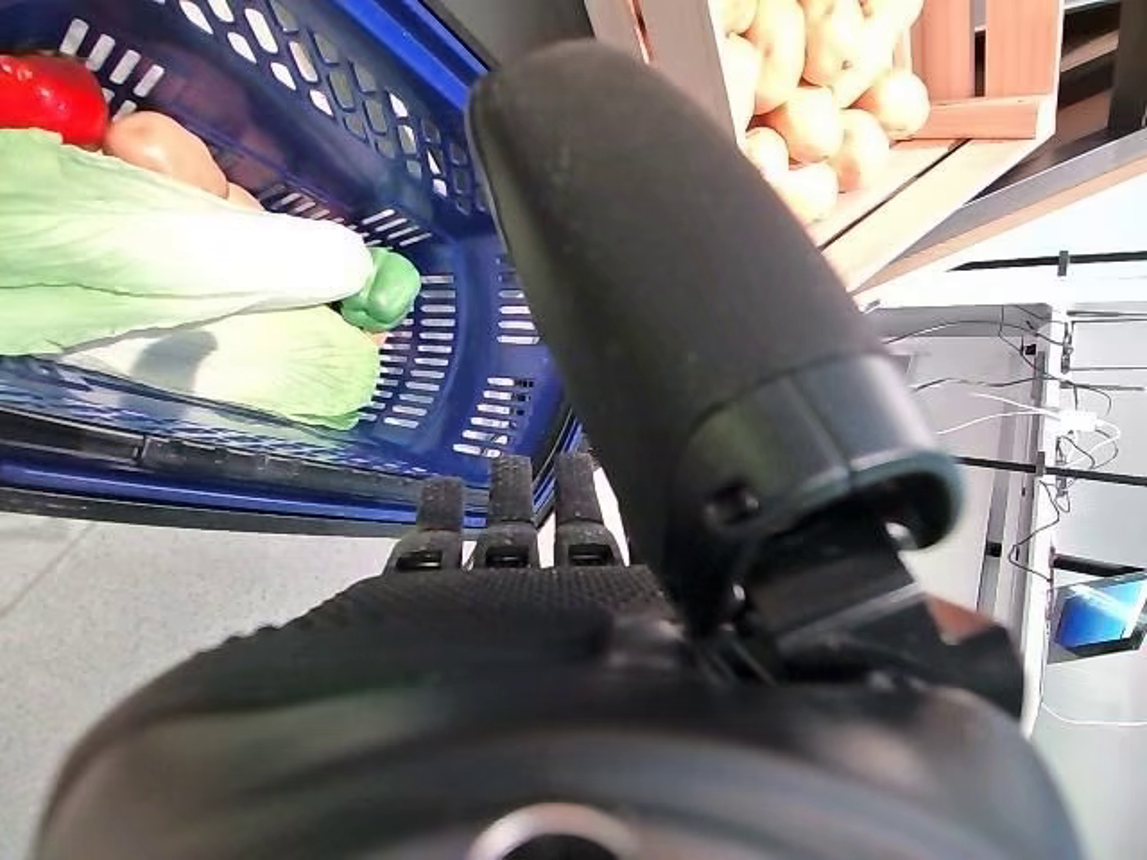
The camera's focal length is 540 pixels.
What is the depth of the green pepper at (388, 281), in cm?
52.7
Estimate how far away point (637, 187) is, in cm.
7.0
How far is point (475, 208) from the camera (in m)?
0.484
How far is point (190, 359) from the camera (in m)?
0.433
